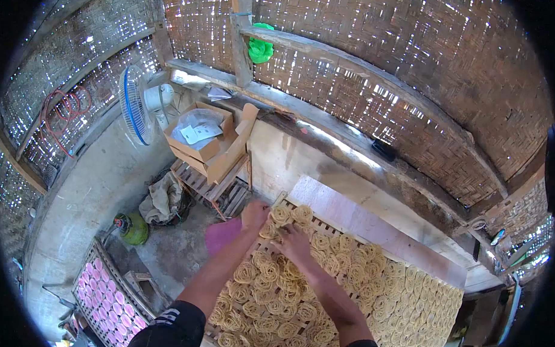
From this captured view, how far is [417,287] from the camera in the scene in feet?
1.564

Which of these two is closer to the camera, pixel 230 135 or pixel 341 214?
pixel 341 214

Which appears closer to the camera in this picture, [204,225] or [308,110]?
[308,110]

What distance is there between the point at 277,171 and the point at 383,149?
594 mm

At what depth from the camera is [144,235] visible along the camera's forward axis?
40.42 inches

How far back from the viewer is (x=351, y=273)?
0.522 m

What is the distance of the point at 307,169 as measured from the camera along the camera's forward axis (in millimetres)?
873

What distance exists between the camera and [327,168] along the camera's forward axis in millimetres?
796

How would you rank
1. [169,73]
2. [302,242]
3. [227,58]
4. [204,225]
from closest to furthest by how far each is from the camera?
[302,242]
[227,58]
[169,73]
[204,225]

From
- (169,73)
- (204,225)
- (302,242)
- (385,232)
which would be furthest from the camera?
(204,225)

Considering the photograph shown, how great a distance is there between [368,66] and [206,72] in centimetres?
76.2

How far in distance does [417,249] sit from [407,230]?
0.517 ft

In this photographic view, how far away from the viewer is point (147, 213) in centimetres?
110.0

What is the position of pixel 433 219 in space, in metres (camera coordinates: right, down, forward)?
(0.733, 0.218, 0.623)

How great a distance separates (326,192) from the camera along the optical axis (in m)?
0.709

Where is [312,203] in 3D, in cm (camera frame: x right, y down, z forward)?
(13.0, 11.1, 68.5)

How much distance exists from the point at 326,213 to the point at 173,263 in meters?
1.109

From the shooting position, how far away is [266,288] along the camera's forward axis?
497 millimetres

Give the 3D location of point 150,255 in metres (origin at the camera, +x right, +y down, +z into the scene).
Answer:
(-0.939, 0.614, 1.031)

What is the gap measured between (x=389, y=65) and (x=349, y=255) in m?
0.652

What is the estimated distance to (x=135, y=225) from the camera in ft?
3.321

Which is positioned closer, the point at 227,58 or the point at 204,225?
the point at 227,58

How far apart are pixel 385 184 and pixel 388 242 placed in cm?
24.7
